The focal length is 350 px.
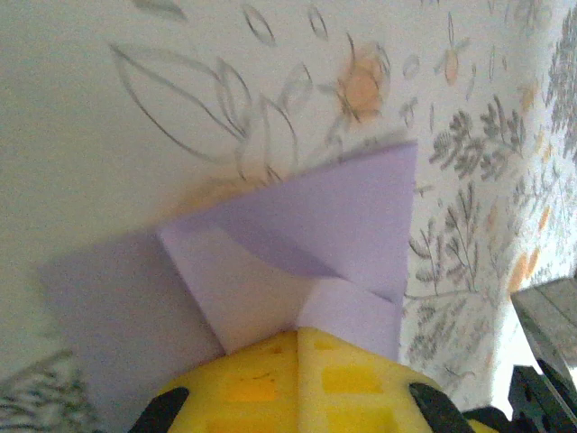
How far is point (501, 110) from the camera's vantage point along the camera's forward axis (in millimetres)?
157

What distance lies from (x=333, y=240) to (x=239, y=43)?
53mm

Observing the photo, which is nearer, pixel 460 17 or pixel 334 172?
pixel 334 172

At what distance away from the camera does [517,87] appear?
6.46 inches

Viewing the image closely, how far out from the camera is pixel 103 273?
0.057 m

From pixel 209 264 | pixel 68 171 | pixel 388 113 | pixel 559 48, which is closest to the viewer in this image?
pixel 68 171

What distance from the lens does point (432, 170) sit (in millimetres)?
126

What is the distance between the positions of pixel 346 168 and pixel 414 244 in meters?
0.054

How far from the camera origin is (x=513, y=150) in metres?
0.182

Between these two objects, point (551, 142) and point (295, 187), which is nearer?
point (295, 187)

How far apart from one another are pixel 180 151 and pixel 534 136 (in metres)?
0.217

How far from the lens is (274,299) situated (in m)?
0.084

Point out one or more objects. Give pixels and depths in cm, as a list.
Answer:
- lilac paper (306, 234): 8.7 cm

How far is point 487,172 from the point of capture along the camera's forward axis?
0.538ft

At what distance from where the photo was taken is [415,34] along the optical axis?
0.322ft

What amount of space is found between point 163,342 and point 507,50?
167 mm

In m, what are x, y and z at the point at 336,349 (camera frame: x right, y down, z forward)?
(0.010, 0.029, 0.077)

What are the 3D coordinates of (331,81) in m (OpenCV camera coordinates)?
(0.009, -0.031, 0.080)
